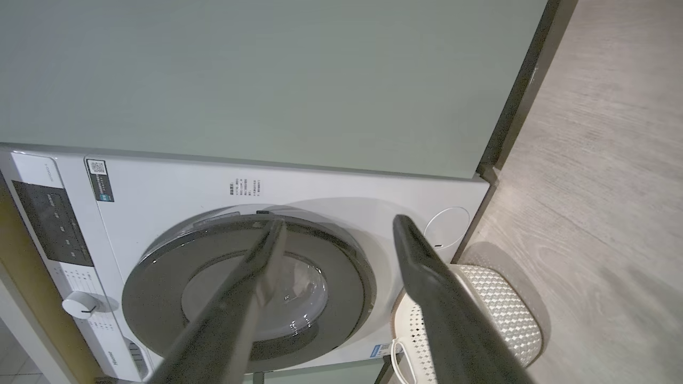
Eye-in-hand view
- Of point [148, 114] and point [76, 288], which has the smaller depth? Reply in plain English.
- When point [148, 114] and point [76, 288] are compared by distance to the camera, the closer is point [148, 114].
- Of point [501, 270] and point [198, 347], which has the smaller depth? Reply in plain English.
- When point [501, 270] and point [198, 347] are compared by distance to the camera, the closer is point [198, 347].
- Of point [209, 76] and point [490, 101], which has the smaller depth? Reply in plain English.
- When point [209, 76] and point [490, 101] are compared by distance to the camera, the closer is point [209, 76].
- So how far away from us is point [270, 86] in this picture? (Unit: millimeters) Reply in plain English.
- The distance from the camera to point [270, 86] is 357 mm.
